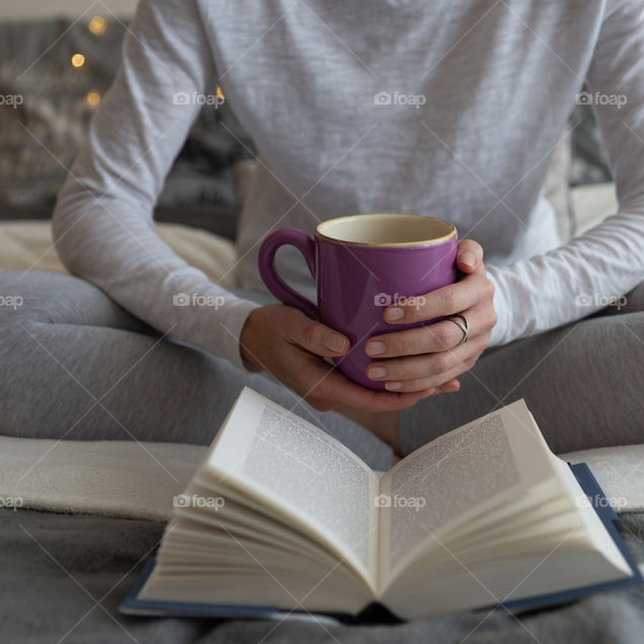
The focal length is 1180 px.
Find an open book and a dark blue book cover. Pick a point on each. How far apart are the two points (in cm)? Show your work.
Open book: pixel (378, 524), depth: about 65.9 cm
Dark blue book cover: pixel (304, 616), depth: about 61.2 cm
Offset across the image: about 5.5 cm
Depth offset = 65.9 - 61.2 = 4.7 cm
Straight-line distance = sqrt(offset across the image^2 + depth offset^2) = sqrt(5.5^2 + 4.7^2) = 7.2 cm
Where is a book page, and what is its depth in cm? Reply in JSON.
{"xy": [302, 474], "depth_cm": 64.6}
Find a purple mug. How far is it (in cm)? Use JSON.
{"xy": [364, 275], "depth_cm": 71.4}
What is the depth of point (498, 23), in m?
0.946
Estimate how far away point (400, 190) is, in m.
0.987
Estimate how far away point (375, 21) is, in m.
0.961
